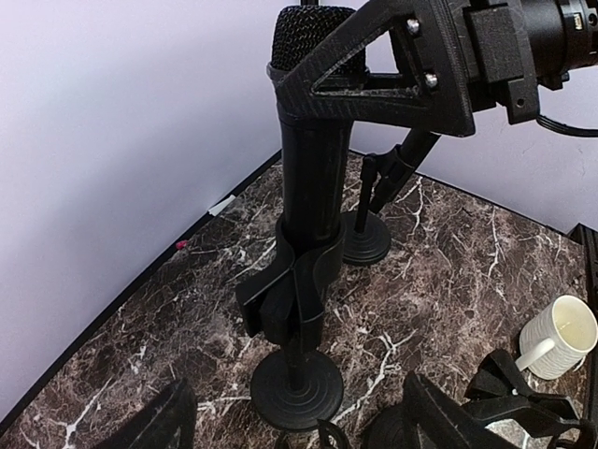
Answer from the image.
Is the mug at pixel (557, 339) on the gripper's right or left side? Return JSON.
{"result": "right"}
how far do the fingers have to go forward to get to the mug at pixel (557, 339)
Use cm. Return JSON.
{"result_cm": 14.6}
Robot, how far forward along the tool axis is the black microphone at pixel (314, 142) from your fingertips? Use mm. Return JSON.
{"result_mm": 93}
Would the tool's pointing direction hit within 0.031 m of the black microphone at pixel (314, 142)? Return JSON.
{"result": false}
